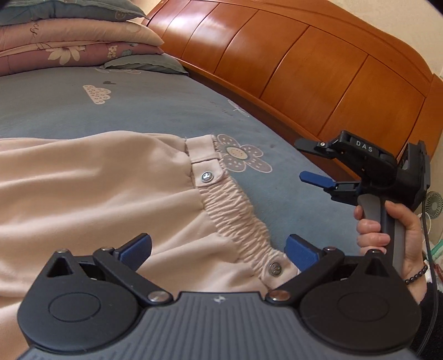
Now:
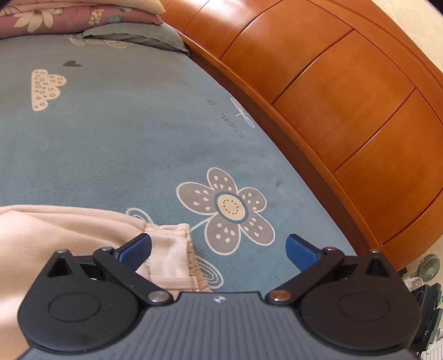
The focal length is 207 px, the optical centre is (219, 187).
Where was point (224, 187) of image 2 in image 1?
[230, 143]
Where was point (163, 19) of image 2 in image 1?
[163, 50]
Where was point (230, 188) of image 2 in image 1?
[234, 144]
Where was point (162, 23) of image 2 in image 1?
[163, 53]
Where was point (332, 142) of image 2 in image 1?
[310, 113]
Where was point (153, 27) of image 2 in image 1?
[157, 57]
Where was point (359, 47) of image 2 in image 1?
[316, 37]
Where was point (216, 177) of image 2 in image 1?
[223, 138]
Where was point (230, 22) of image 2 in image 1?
[215, 43]
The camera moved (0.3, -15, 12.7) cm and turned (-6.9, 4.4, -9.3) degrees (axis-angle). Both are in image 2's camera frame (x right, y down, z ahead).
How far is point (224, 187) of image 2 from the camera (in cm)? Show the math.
In image 1: (230, 143)
Lens distortion: small
Corrected for the turn = (230, 143) rotated by (6.9, -4.4, 9.3) degrees = (223, 118)
Parallax in y = 118 - 187 = -69 px
Pixels from centre = 118 - 187 = -69 px
Depth = (focal length · move down - pixels from centre · move ahead) / parallax = (207 · (-15) - (-69) · 12.7) / (-69) = (-3105 - (-876.3)) / (-69) = -2228.7 / (-69) = 32.3 cm
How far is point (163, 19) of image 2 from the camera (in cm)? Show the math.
In image 1: (163, 50)
Lens distortion: too large to triangulate
Depth by eye ≈ 71.3 cm
